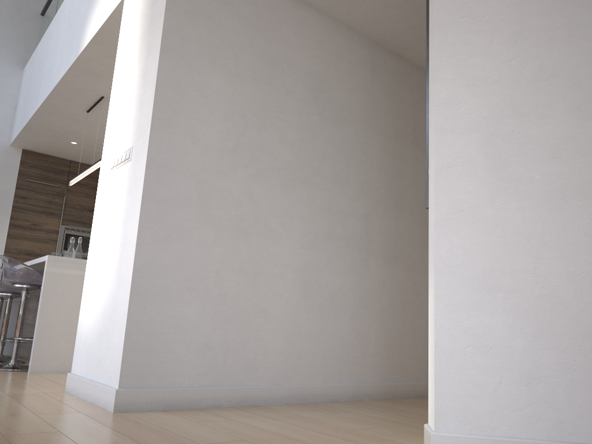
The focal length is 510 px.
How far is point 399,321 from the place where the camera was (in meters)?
3.52

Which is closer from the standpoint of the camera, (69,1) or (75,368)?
(75,368)

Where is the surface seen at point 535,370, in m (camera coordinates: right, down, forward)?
(0.79, 0.49, 1.69)

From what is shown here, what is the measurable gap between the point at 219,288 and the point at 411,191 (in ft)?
5.82

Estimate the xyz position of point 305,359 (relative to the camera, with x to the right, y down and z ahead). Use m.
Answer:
(0.06, 0.80, 2.98)

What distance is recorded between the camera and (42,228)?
663cm

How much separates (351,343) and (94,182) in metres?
5.18

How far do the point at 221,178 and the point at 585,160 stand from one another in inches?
68.0

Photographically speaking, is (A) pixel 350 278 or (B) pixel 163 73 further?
(A) pixel 350 278

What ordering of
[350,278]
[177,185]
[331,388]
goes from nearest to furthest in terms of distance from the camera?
[177,185], [331,388], [350,278]

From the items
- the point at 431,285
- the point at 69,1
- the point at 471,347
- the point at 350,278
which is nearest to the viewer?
the point at 471,347

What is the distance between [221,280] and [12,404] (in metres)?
1.10

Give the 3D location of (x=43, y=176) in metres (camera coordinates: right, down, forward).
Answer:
(-3.31, -0.60, 6.72)

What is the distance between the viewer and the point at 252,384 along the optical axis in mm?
2739

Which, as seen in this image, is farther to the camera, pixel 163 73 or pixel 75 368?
pixel 75 368

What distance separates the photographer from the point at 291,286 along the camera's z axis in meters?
2.99

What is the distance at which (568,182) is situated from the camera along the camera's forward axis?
181cm

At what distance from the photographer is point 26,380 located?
3240mm

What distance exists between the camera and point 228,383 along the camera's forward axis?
2.65 meters

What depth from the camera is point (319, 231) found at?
318 centimetres

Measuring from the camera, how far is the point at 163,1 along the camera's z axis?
2739mm

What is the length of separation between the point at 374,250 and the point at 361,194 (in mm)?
388

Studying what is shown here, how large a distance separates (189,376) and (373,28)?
2.60 meters
